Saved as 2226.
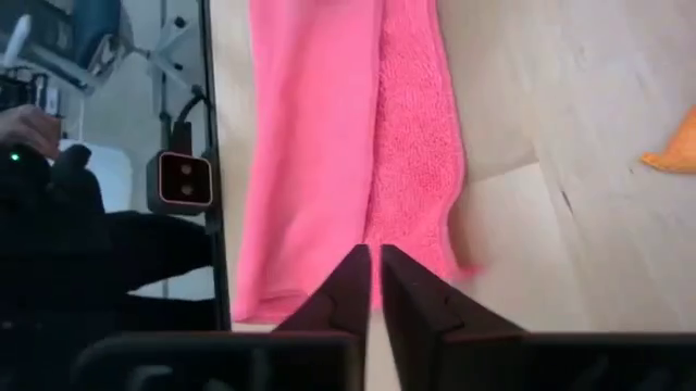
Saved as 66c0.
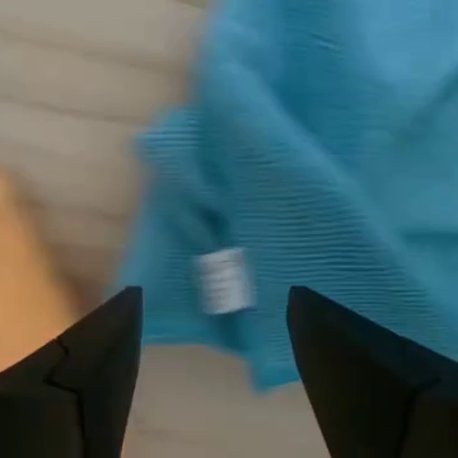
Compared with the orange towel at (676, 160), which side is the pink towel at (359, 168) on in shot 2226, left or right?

left

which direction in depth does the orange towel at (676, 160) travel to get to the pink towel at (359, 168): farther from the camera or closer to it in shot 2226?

farther

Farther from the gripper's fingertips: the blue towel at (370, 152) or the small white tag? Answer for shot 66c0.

blue towel

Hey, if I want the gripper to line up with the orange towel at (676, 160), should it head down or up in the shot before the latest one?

up

